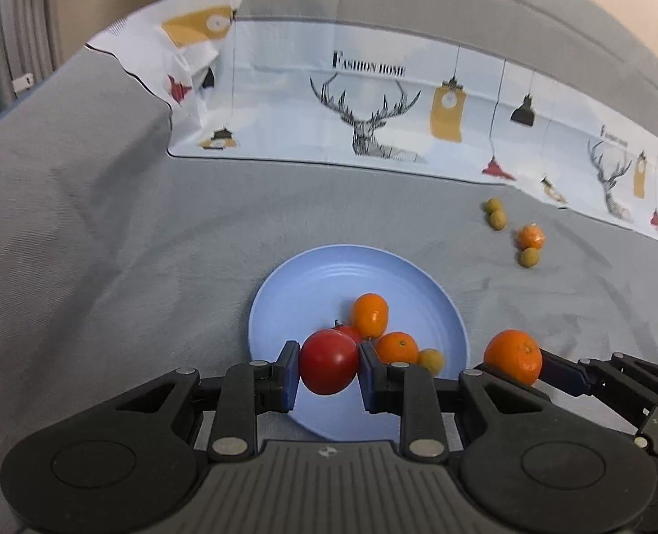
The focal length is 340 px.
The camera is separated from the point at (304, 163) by 452 millimetres.
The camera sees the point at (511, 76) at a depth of 477 millimetres.
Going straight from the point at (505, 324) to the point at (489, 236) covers 139 millimetres.
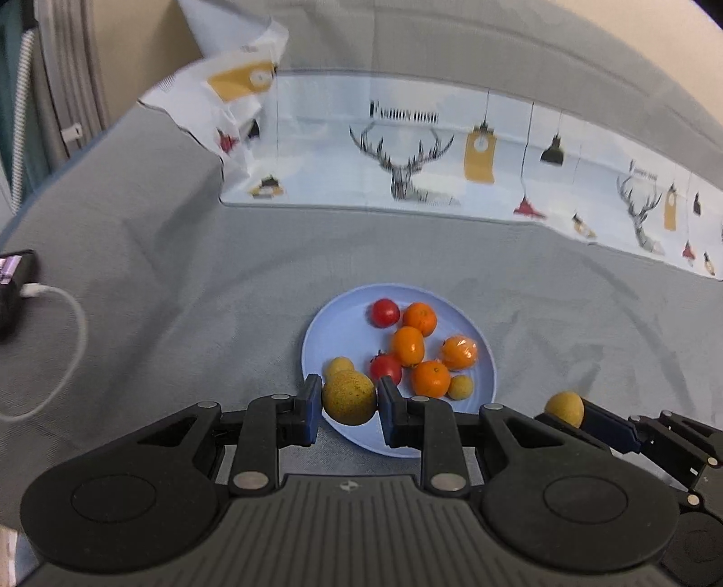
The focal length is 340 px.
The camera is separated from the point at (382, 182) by 553 millimetres.
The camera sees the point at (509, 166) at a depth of 569 millimetres.
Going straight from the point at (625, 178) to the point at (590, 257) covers 293 millimetres.
